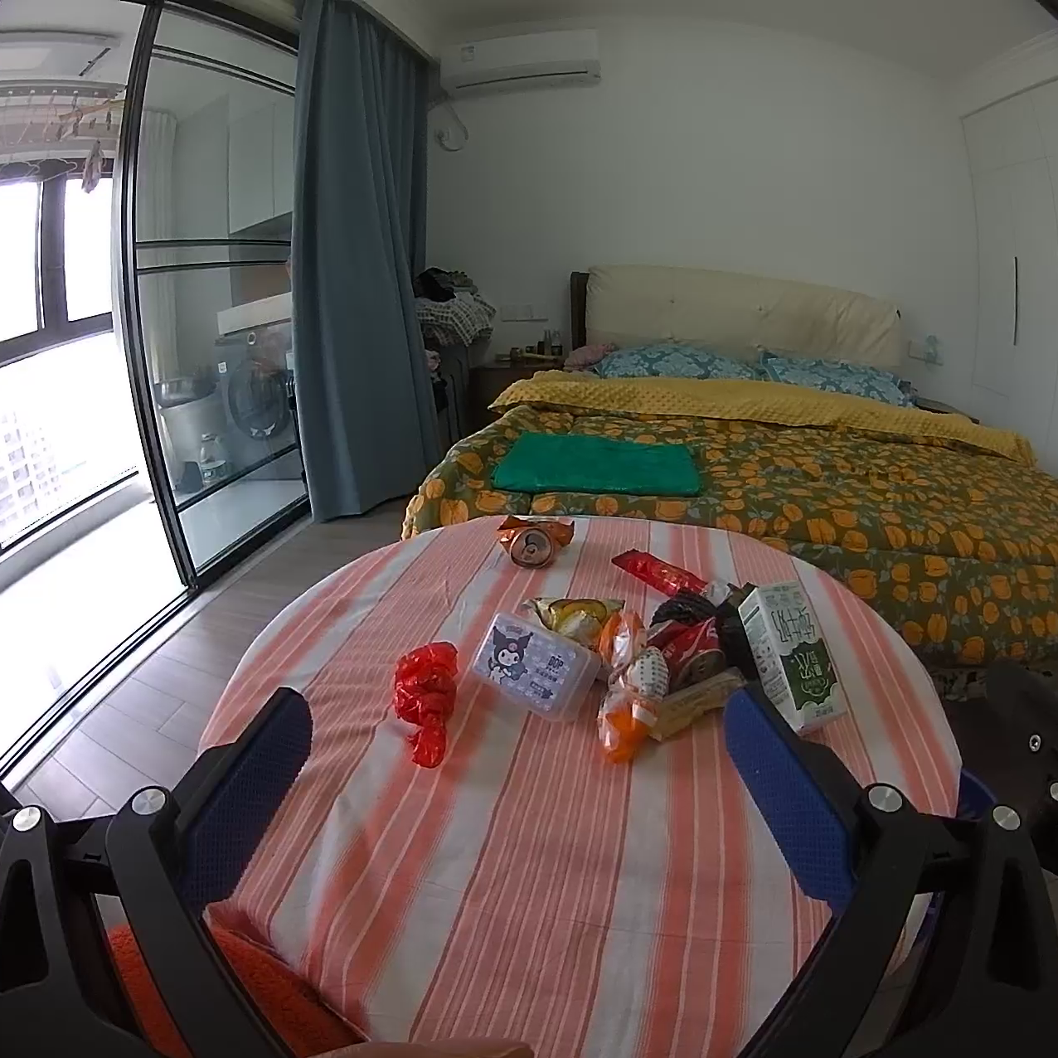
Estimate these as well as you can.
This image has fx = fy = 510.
Query: With respect to the pink-striped cloth seen at 618,919, is the red wrapper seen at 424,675 on the right or the left as seen in the photo?
Result: left
Query: which direction in depth does the red wrapper travel to get to the pink-striped cloth seen at 618,919: farther from the camera or closer to it?
Result: closer
Query: Against the red wrapper, is the pink-striped cloth seen at 618,919 down or up in the picture?
Result: down
Query: Based on the photo, is the red wrapper too wide to grip with fingers that open to 4.3 inches?
Result: no
